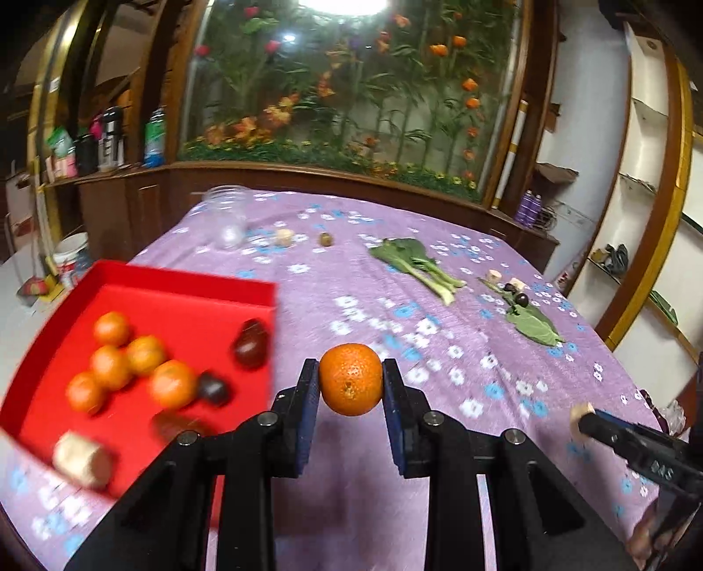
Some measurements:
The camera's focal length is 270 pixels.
[request] Find which of the red tray at pixel x=184, y=281 and the orange mandarin at pixel x=350, y=380 lies farther from the camera.
[reply] the red tray
[request] Depth check: which is nearer the camera, the point at x=246, y=447 or the point at x=379, y=168?
[reply] the point at x=246, y=447
[request] how much behind the point at x=467, y=451 is the point at x=462, y=101
In centimeters, please.
[reply] around 105.2 cm
[request] How much distance separates the camera from the point at x=421, y=303? In centimeters, please.
[reply] around 36.2 cm
[request] 10 cm: is the point at x=511, y=389 farther than that from the camera? Reply YES or NO.
[reply] YES
[request] Tell me the distance between the camera and the point at x=262, y=239. In centimeters, please.
[reply] around 42.7 cm
